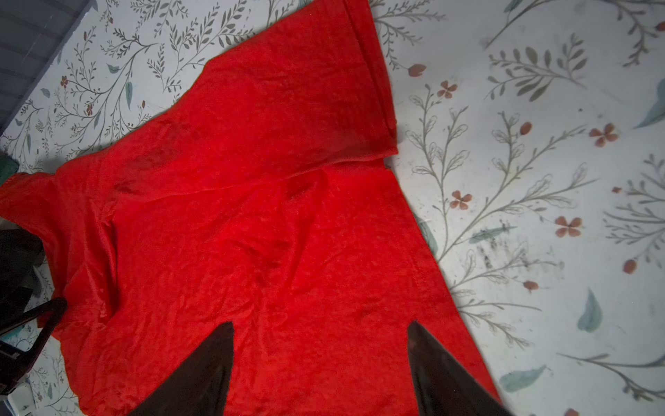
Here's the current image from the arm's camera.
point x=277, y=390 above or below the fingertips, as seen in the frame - below
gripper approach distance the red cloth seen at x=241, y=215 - 6 inches
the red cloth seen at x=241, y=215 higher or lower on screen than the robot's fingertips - higher
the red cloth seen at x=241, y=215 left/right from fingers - 3 inches to the left
